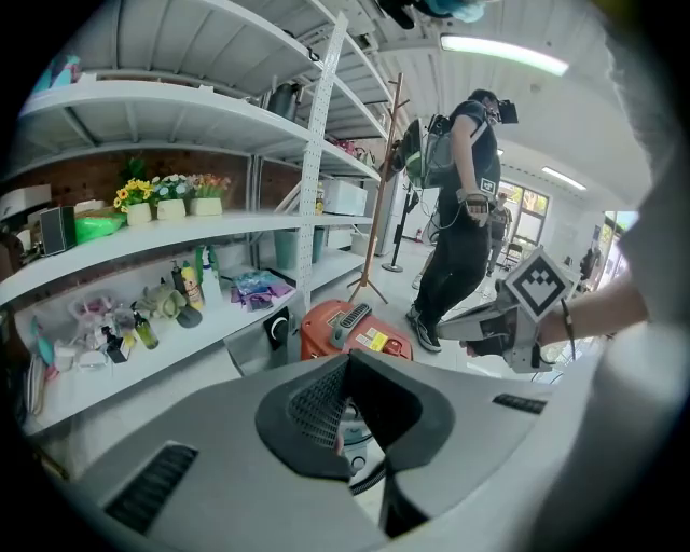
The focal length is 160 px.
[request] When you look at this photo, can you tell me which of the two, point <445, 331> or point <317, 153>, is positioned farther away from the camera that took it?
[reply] point <317, 153>
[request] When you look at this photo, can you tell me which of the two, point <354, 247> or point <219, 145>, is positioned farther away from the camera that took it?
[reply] point <354, 247>
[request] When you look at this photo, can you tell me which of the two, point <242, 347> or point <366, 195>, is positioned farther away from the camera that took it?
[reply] point <366, 195>
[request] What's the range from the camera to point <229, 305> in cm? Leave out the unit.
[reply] 69.8
